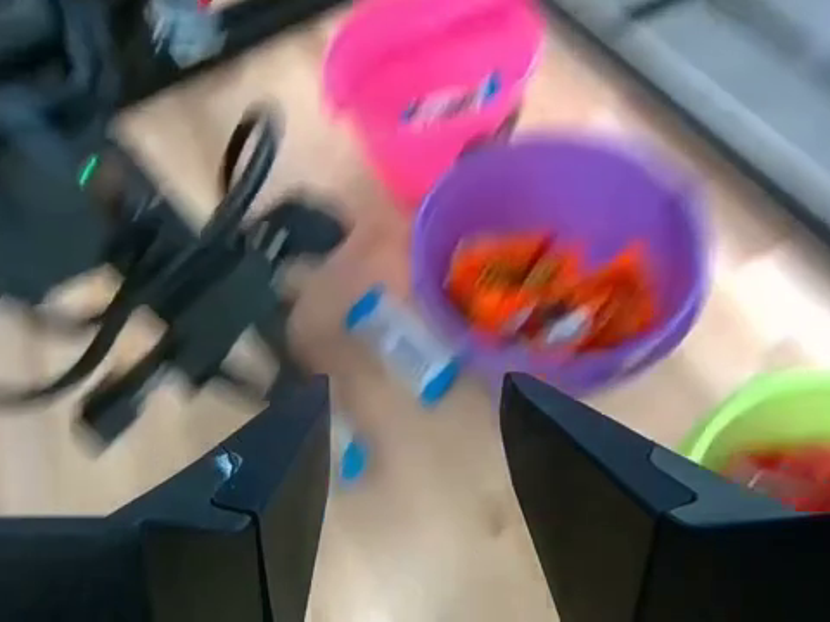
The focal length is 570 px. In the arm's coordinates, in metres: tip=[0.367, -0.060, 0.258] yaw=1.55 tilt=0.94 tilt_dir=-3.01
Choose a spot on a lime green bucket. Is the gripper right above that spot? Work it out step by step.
Lime green bucket: at (813, 439)
Going straight down, the gripper lands at: (486, 578)
Offset right in the image: about 0.160 m
Offset up in the image: about 0.046 m
Image right, in the arm's axes = (cos(yaw), sin(yaw)) = (cos(1.55), sin(1.55)) = (0.021, 1.000)
Image up, in the arm's axes = (-sin(yaw), cos(yaw)) = (-1.000, 0.021)
Move = offset right * image right + offset up * image up = 0.160 * (0.021, 1.000) + 0.046 * (-1.000, 0.021) = (-0.043, 0.161) m
Target = tip + move = (0.367, -0.060) + (-0.043, 0.161) = (0.324, 0.101) m
Distance to move = sqrt((-0.043)^2 + 0.161^2) = 0.167 m
Lined up (within 0.02 m)? 0.167 >= 0.02, so no
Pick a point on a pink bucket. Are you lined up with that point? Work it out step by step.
Pink bucket: at (433, 83)
Going straight down, the gripper lands at: (486, 578)
Offset right in the image: about -0.004 m
Offset up in the image: about 0.364 m
Image right, in the arm's axes = (cos(yaw), sin(yaw)) = (cos(1.55), sin(1.55)) = (0.021, 1.000)
Image up, in the arm's axes = (-sin(yaw), cos(yaw)) = (-1.000, 0.021)
Move = offset right * image right + offset up * image up = -0.004 * (0.021, 1.000) + 0.364 * (-1.000, 0.021) = (-0.364, 0.004) m
Target = tip + move = (0.367, -0.060) + (-0.364, 0.004) = (0.003, -0.056) m
Distance to move = sqrt((-0.364)^2 + 0.004^2) = 0.364 m
Lined up (within 0.02 m)? 0.364 >= 0.02, so no
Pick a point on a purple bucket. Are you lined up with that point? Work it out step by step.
Purple bucket: at (562, 260)
Going straight down, the gripper lands at: (486, 578)
Offset right in the image: about 0.070 m
Offset up in the image: about 0.182 m
Image right, in the arm's axes = (cos(yaw), sin(yaw)) = (cos(1.55), sin(1.55)) = (0.021, 1.000)
Image up, in the arm's axes = (-sin(yaw), cos(yaw)) = (-1.000, 0.021)
Move = offset right * image right + offset up * image up = 0.070 * (0.021, 1.000) + 0.182 * (-1.000, 0.021) = (-0.181, 0.074) m
Target = tip + move = (0.367, -0.060) + (-0.181, 0.074) = (0.186, 0.014) m
Distance to move = sqrt((-0.181)^2 + 0.074^2) = 0.196 m
Lined up (within 0.02 m)? 0.196 >= 0.02, so no
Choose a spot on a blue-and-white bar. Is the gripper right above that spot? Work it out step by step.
Blue-and-white bar: at (402, 348)
Going straight down, the gripper lands at: (486, 578)
Offset right in the image: about -0.042 m
Offset up in the image: about 0.145 m
Image right, in the arm's axes = (cos(yaw), sin(yaw)) = (cos(1.55), sin(1.55)) = (0.021, 1.000)
Image up, in the arm's axes = (-sin(yaw), cos(yaw)) = (-1.000, 0.021)
Move = offset right * image right + offset up * image up = -0.042 * (0.021, 1.000) + 0.145 * (-1.000, 0.021) = (-0.146, -0.039) m
Target = tip + move = (0.367, -0.060) + (-0.146, -0.039) = (0.221, -0.099) m
Distance to move = sqrt((-0.146)^2 + (-0.039)^2) = 0.151 m
Lined up (within 0.02 m)? 0.151 >= 0.02, so no
